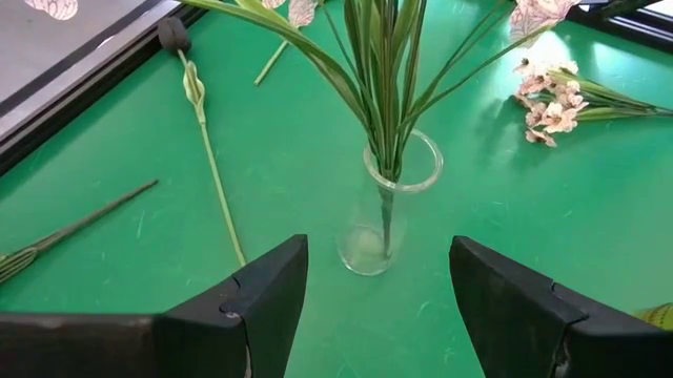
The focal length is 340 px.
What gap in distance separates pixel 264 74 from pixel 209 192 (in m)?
0.173

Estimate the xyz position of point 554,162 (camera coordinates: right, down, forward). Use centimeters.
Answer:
(24.7, -3.5, 38.8)

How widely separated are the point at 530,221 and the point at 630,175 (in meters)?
0.151

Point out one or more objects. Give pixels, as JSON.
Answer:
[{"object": "clear glass cylinder vase", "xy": [387, 214]}]

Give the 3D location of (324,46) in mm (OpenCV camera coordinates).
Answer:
(-20, -196, 458)

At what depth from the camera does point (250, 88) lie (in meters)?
0.411

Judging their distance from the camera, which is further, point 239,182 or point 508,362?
point 239,182

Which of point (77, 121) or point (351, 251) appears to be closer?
point (351, 251)

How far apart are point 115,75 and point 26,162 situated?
0.132 metres

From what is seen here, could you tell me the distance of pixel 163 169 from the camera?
1.138ft

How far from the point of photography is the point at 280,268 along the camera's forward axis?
0.081m

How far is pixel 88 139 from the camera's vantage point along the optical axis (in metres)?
0.360

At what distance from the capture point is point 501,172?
1.233 ft

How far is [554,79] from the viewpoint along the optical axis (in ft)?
1.358

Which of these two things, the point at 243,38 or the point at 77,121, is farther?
the point at 243,38

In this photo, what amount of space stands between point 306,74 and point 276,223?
0.683ft

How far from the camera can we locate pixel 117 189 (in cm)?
33.3

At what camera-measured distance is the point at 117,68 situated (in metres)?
0.397
